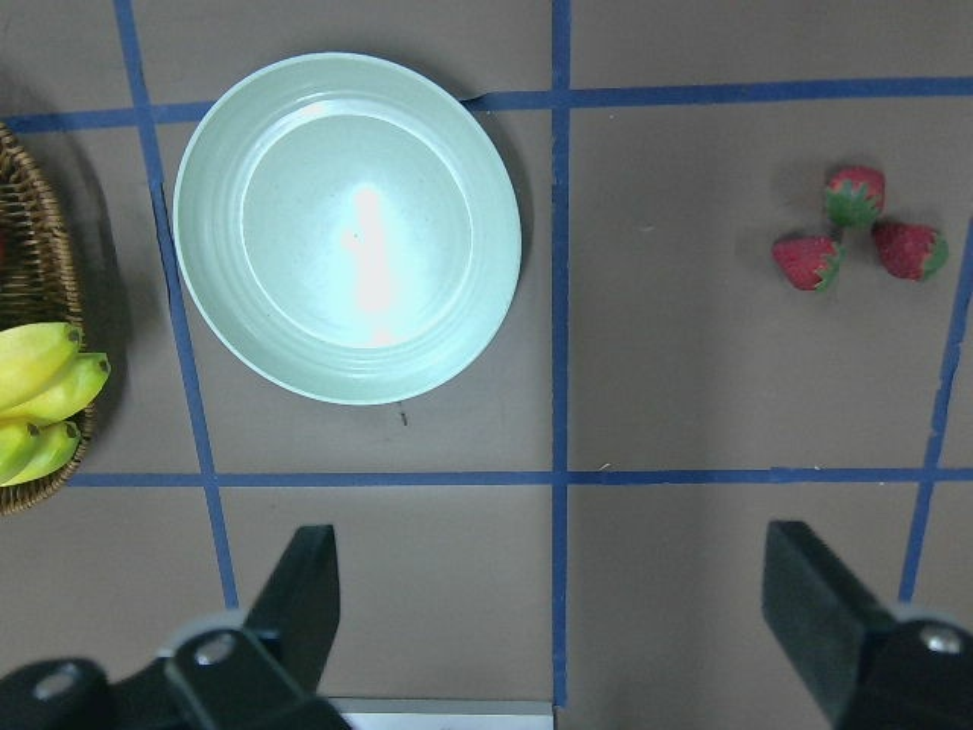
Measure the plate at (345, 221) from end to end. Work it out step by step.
True span ≈ 19.5 cm
Endpoints: (347, 53), (347, 403)
Span in the image = 403 - 53 = 350 px
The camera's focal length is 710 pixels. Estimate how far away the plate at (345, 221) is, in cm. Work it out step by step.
Distance = focal length * true span / span in the image = 710 * 19.5 / 350 = 39.6 cm
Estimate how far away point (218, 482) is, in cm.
48.5
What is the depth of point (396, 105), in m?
0.385
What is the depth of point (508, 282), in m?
0.406
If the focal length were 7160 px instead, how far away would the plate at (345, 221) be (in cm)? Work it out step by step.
Distance = focal length * true span / span in the image = 7160 * 19.5 / 350 = 398.9 cm
